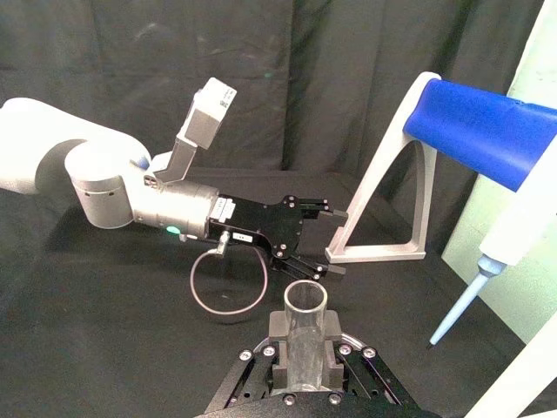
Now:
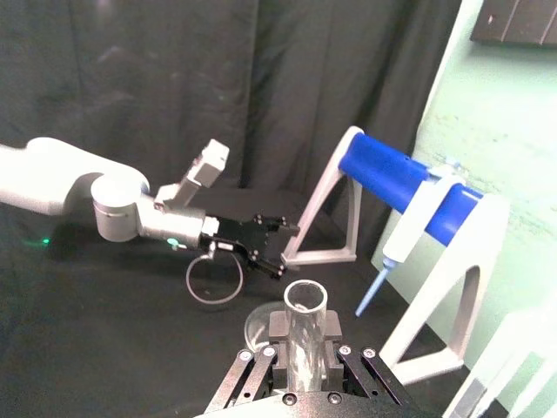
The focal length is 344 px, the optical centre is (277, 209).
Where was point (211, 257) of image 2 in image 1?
[220, 251]
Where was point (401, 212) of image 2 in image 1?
[512, 187]
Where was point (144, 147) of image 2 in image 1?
[172, 124]
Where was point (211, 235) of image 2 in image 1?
[222, 222]
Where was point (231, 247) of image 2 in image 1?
[251, 239]
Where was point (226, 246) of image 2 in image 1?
[244, 238]
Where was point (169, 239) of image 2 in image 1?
[169, 227]
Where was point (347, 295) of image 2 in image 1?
[415, 307]
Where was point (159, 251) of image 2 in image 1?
[170, 243]
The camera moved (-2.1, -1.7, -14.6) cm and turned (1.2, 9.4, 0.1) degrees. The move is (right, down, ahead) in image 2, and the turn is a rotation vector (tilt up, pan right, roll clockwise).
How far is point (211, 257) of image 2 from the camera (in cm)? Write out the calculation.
Match in image 1: (220, 251)
Lens distortion: small
Corrected for the turn = (220, 251) rotated by (-1.2, -9.4, -0.1) degrees = (160, 260)
Parallax in x = 160 - 211 = -51 px
Pixels from centre = 160 - 277 = -117 px
Depth = (focal length × move right - pixels from centre × move ahead) / parallax = (344 × (-2.1) - (-117) × (-14.6)) / (-51) = (-722.4 - 1708.2) / (-51) = -2430.6 / (-51) = 47.7 cm
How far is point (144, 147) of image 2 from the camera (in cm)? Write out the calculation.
Match in image 1: (172, 124)
Lens distortion: small
Corrected for the turn = (172, 124) rotated by (-1.2, -9.4, -0.1) degrees = (107, 126)
Parallax in x = 107 - 144 = -37 px
Pixels from centre = 107 - 277 = -170 px
Depth = (focal length × move right - pixels from centre × move ahead) / parallax = (344 × (-2.1) - (-170) × (-14.6)) / (-37) = (-722.4 - 2482) / (-37) = -3204.4 / (-37) = 86.6 cm
